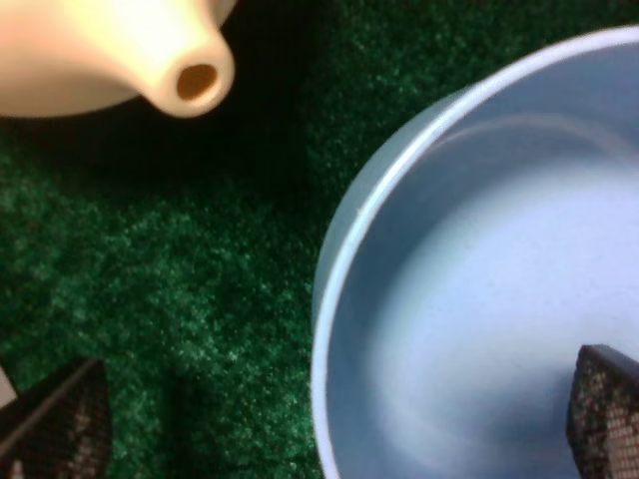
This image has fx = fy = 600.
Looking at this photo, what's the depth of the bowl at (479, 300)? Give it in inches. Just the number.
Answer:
6.1
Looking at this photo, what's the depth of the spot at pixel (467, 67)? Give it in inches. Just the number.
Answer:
5.8
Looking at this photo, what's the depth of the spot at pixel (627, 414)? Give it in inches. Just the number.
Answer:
3.9
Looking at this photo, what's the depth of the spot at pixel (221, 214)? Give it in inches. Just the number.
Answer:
5.7
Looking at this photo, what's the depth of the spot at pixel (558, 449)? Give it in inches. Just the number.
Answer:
6.3
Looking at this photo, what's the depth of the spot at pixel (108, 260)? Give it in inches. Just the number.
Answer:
5.7
